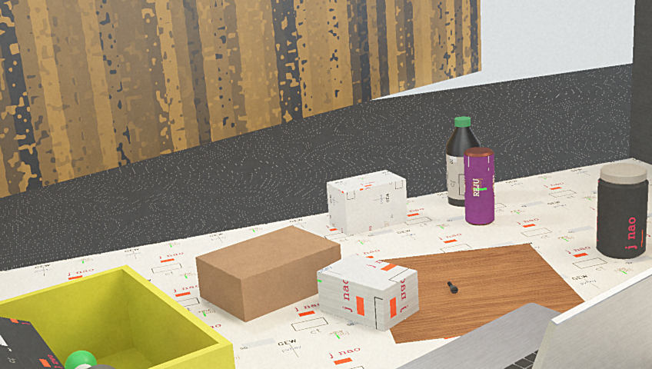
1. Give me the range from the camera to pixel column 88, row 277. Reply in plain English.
About 1.14 metres from the camera.
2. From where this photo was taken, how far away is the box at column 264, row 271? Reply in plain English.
Looks like 1.25 metres.
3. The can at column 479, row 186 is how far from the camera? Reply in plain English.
The depth is 1.53 metres.
